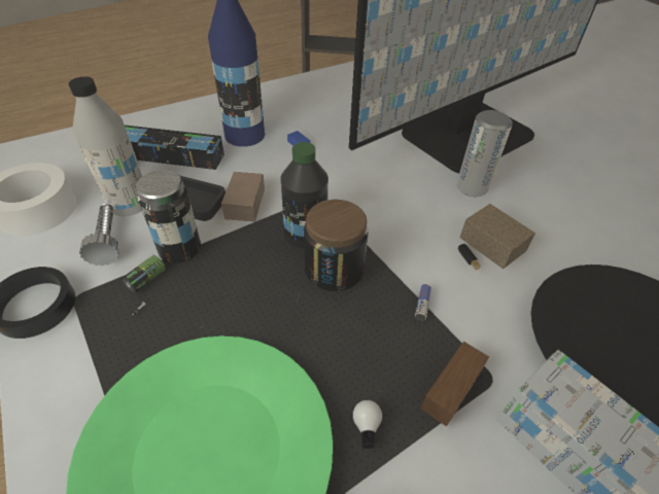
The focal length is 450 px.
Of the jar located at x=335, y=244 and the box located at x=243, y=197, the more remote from the camera is the box.
The estimated depth of the bolt located at x=101, y=242 from the camera is 605 mm.
Comparing the monitor located at x=451, y=65 and point x=137, y=409, the smaller distance from the camera belongs to point x=137, y=409.
Along the camera's viewing axis, point x=47, y=361 is 534 mm out.
